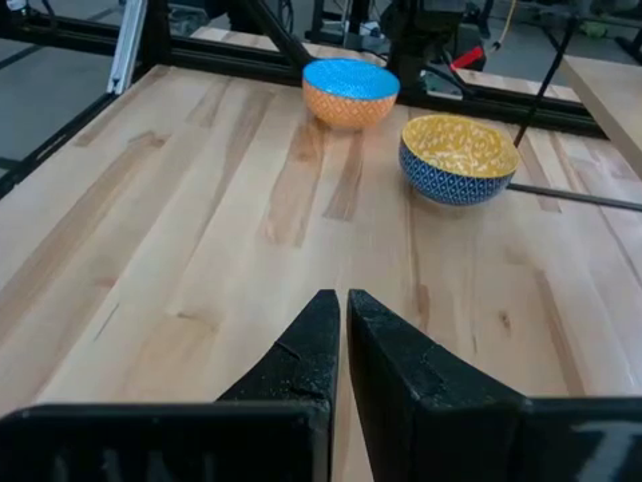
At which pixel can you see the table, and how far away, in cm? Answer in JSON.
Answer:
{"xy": [343, 261], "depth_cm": 37.6}

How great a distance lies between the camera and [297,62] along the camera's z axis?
0.609 m

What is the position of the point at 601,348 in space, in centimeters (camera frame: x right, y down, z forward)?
(21.7, 8.3, 34.1)

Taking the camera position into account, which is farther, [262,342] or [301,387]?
[262,342]

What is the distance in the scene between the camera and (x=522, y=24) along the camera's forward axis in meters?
4.021

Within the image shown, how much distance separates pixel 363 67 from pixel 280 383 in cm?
57.0

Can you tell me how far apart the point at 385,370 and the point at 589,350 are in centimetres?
33.3

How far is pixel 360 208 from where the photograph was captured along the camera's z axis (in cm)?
43.5

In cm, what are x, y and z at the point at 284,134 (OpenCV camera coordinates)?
(-4.5, -12.7, 52.2)

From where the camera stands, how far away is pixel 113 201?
1.295 feet

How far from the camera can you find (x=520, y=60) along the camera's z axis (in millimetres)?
3273

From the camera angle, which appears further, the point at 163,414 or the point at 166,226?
the point at 166,226

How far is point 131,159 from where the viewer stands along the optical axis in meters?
0.445

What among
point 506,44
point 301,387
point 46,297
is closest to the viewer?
point 301,387

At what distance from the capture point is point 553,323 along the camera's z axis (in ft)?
1.165

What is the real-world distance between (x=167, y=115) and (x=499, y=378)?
0.452 m

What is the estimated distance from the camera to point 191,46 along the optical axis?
2.110ft

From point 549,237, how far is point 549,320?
0.375 ft
